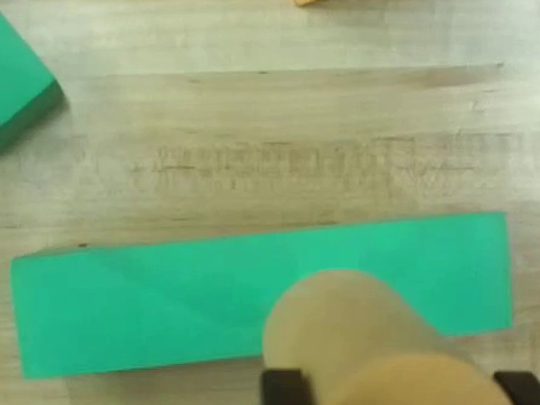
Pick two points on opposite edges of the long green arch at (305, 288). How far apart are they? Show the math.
True span ≈ 15.1 cm
Endpoints: (14, 318), (510, 268)
Apparent span = √((510 − 14)² + (318 − 268)²) = 499 px
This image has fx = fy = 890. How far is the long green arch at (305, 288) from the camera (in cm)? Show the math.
Depth = focal length × true span / apparent span = 890 × 15.1 / 499 = 26.9 cm
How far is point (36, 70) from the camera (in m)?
0.291
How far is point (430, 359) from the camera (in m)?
0.141
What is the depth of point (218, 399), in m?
0.346
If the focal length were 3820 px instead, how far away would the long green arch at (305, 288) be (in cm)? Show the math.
Depth = focal length × true span / apparent span = 3820 × 15.1 / 499 = 115.6 cm
